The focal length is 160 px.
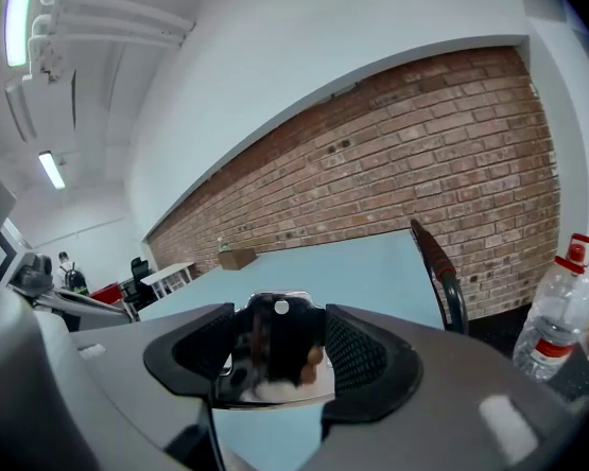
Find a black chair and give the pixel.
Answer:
[445, 278]

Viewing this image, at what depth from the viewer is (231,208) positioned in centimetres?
110.8

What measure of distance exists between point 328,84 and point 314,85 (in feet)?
0.177

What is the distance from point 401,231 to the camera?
632 millimetres

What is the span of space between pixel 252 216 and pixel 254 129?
0.544 meters

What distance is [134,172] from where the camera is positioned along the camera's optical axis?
1867 mm

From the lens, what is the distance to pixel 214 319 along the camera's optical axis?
0.069 meters

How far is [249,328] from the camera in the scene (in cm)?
8.6

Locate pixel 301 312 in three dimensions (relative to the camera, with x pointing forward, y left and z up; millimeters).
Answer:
(91, -5, -46)

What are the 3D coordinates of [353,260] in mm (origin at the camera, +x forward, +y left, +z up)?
(563, -214, -90)

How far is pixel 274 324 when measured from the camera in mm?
88

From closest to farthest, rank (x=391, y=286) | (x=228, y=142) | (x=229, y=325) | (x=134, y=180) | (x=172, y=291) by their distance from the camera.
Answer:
1. (x=229, y=325)
2. (x=391, y=286)
3. (x=228, y=142)
4. (x=172, y=291)
5. (x=134, y=180)

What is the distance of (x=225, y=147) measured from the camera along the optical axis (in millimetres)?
786

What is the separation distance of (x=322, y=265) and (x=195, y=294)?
640 mm

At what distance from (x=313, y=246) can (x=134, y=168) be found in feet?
10.497

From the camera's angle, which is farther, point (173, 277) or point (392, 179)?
point (173, 277)

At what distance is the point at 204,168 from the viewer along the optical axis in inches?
36.31

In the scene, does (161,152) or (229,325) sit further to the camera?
(161,152)
